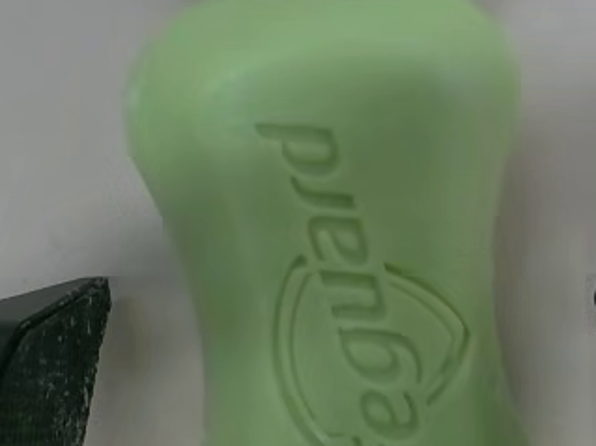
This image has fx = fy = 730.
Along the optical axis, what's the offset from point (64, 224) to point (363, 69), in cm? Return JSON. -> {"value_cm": -2.5}
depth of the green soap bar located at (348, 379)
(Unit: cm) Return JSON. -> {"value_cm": 8.0}
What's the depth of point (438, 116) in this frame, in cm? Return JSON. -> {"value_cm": 8.1}
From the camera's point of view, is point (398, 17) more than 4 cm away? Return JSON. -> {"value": true}
